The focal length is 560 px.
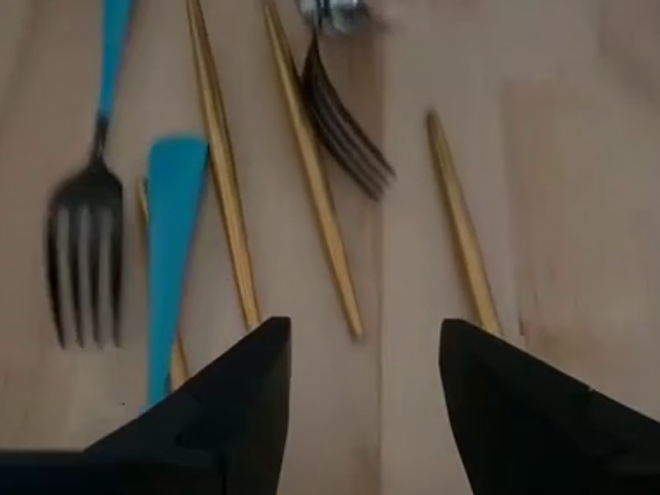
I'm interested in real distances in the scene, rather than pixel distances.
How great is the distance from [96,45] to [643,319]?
0.222 meters

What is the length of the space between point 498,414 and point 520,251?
0.417 ft

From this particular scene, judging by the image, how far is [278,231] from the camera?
190 millimetres

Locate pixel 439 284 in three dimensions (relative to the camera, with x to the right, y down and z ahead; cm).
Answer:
(3.7, 1.3, 18.9)

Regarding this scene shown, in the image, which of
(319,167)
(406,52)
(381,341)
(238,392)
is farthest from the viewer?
(406,52)

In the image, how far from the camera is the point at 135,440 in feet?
0.197

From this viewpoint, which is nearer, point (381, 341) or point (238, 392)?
point (238, 392)

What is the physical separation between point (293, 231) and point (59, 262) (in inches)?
2.89

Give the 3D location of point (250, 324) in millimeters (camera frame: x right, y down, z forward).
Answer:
(-25, 24, 175)

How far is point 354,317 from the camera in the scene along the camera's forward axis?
0.180 m

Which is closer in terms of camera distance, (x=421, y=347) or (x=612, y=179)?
(x=421, y=347)

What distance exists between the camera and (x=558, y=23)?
0.793 ft

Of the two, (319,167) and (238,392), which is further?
(319,167)

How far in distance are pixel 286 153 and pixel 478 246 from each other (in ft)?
0.248

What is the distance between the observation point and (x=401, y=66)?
223mm

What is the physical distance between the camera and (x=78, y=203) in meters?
0.171

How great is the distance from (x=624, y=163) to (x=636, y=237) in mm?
32

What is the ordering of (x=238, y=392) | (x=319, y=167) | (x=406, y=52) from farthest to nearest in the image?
(x=406, y=52), (x=319, y=167), (x=238, y=392)

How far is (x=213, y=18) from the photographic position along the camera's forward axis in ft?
0.730

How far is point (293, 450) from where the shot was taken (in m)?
0.164

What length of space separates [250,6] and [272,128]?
0.196ft

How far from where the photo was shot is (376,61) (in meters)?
0.223

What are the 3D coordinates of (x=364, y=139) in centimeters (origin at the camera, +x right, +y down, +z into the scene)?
(1.3, -4.0, 20.7)
